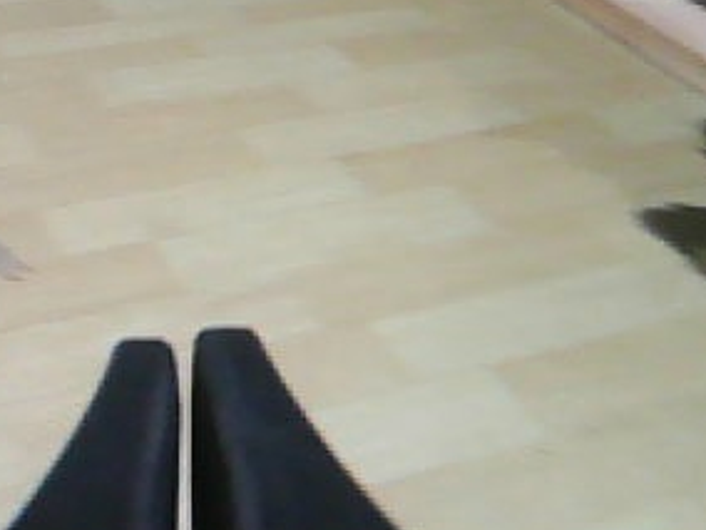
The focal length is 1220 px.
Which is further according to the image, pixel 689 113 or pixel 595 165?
pixel 689 113

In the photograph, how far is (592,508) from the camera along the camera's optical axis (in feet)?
4.708

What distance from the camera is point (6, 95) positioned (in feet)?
6.496

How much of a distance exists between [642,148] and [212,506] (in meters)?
2.063

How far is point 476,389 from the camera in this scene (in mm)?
1562

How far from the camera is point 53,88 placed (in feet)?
6.639

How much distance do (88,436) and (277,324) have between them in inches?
59.41

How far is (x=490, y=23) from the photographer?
2.439 metres

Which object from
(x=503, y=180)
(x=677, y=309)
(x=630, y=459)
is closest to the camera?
(x=630, y=459)

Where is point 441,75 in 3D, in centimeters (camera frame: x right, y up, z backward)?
(15.9, 33.7, -222.9)

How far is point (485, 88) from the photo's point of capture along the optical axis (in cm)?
221.2

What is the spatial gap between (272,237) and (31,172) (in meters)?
0.382

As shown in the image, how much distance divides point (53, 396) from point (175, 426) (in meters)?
1.384

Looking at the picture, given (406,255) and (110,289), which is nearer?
(110,289)

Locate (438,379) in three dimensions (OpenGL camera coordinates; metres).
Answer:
(0.102, -0.137, -1.565)

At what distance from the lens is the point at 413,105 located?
212.7cm

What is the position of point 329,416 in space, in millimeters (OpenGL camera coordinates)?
(-29, -175, -1481)

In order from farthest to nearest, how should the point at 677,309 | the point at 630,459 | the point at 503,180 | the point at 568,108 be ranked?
the point at 568,108 > the point at 503,180 > the point at 677,309 > the point at 630,459

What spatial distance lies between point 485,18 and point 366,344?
106.1 centimetres

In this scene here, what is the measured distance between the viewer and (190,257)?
1.690m

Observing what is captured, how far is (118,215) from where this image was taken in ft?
5.725

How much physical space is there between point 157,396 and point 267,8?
2.336 m

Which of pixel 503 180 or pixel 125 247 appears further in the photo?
pixel 503 180
